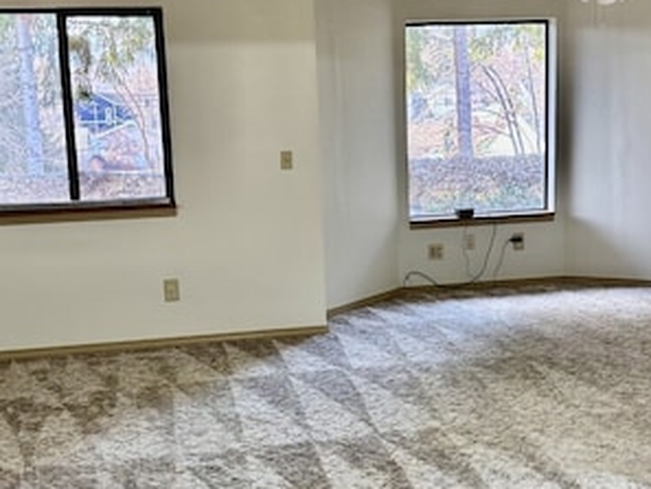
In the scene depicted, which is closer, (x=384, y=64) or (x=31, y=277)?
(x=31, y=277)

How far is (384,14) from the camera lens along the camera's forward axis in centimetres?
685

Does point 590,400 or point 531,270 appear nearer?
point 590,400

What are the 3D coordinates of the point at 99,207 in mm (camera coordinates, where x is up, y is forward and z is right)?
(207, 5482, -1269)

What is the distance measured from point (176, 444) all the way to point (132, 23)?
2544 mm

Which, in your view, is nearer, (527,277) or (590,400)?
(590,400)

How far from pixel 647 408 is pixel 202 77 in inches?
119

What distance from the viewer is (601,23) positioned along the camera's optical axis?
7.12 m

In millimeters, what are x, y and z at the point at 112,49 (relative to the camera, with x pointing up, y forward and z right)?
(1084, 5455, -1181)

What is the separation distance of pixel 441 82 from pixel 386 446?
3.90m

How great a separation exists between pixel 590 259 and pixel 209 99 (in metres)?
3.41

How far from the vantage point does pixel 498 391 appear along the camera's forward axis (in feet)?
15.0

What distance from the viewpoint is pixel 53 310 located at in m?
5.53

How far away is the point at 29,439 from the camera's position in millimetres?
4195

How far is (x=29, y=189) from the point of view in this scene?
5504 mm

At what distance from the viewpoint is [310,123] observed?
5.70 metres

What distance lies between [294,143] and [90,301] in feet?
4.90

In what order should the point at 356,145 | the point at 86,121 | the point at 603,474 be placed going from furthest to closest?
the point at 356,145, the point at 86,121, the point at 603,474

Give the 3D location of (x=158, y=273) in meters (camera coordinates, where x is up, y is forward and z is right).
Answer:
(-0.17, 5.62, -0.96)

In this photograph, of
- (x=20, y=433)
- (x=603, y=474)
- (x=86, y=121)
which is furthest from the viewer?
(x=86, y=121)

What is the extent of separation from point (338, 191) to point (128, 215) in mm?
1527

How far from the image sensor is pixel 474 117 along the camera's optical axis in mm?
7267

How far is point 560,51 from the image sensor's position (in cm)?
734
